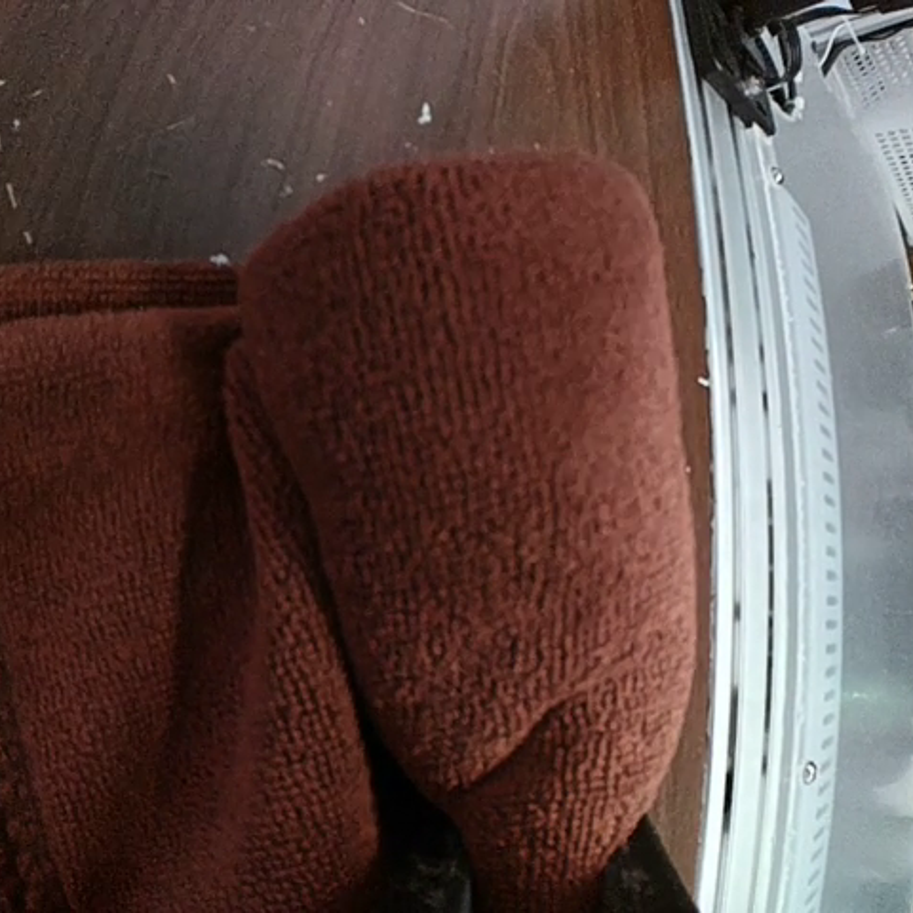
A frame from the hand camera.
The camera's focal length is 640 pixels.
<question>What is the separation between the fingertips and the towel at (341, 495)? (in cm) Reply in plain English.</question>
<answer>Looks like 6.3cm.</answer>
